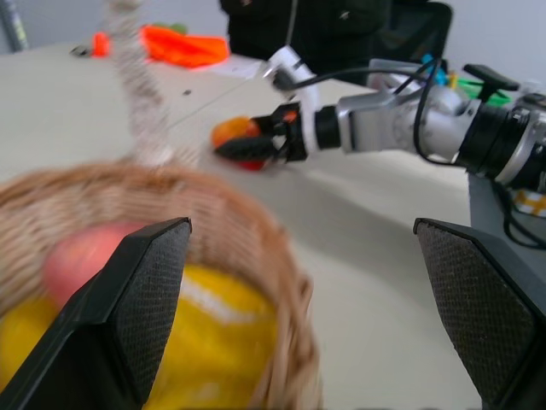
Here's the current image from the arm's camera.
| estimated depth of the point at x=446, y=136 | 11.8 inches |
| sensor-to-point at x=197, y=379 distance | 6.3 inches |
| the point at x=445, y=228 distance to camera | 3.4 inches |
